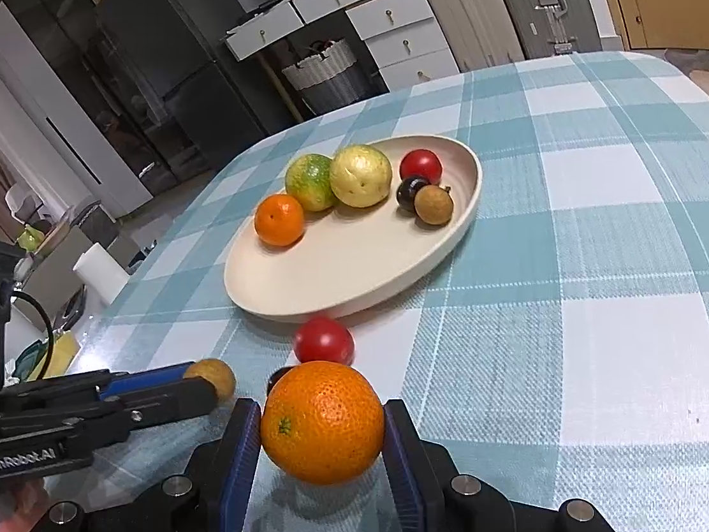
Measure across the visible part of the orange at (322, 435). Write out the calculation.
Physical size ≈ 3.9 cm
Edges: (322, 361), (322, 484)
Size in the image = 484 - 361 = 123 px
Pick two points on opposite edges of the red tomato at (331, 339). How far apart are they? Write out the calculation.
Physical size ≈ 3.1 cm
Edges: (294, 338), (353, 341)
Size in the image = √((353 - 294)² + (341 - 338)²) = 59 px
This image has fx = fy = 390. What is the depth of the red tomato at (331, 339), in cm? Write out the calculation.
Depth = focal length · physical size / size in the image = 390 · 3.1 / 59 = 20.5 cm
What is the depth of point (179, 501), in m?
0.072
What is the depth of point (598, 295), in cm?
15.8
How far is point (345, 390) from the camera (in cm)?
11.5
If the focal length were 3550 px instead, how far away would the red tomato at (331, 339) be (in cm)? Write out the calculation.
Depth = focal length · physical size / size in the image = 3550 · 3.1 / 59 = 186.5 cm
